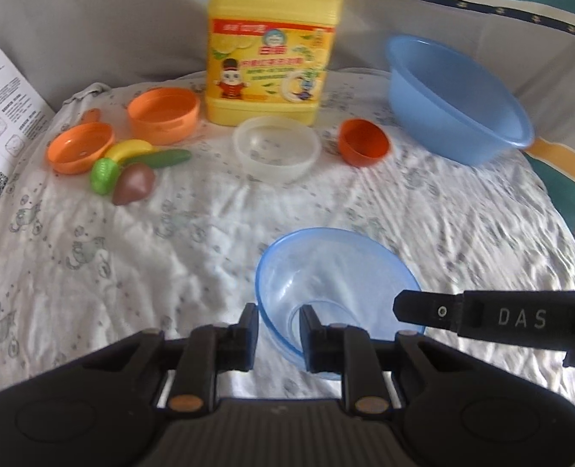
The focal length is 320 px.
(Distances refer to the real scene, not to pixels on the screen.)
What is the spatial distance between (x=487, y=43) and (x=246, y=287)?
61.2cm

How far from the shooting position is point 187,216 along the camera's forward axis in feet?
0.96

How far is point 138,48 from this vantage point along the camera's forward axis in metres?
0.42

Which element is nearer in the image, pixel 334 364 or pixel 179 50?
pixel 334 364

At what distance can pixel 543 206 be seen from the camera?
1.335 feet

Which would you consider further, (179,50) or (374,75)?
(374,75)

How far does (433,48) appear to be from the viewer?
455 mm

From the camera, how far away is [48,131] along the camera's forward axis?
1.137 feet

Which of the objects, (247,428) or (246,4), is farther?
(246,4)

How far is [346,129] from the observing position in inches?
14.58

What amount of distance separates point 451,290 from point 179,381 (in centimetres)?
29.3

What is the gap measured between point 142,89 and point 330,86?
0.29 metres

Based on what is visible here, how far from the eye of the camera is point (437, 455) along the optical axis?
0.04 meters

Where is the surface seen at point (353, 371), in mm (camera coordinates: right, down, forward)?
(17, 35, 75)

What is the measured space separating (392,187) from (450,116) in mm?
123

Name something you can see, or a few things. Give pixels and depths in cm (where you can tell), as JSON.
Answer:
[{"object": "orange pan", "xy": [79, 151], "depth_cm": 33.1}, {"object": "small orange bowl", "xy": [363, 143], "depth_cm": 38.0}, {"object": "clear bowl", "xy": [277, 149]}, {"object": "yellow detergent jug", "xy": [273, 47], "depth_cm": 31.5}, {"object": "orange pot", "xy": [164, 115]}, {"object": "white cloth", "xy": [232, 234], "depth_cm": 29.1}]

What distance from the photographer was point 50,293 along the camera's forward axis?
0.740 feet

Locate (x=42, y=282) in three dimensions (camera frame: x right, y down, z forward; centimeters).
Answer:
(-22.9, 4.6, 22.9)
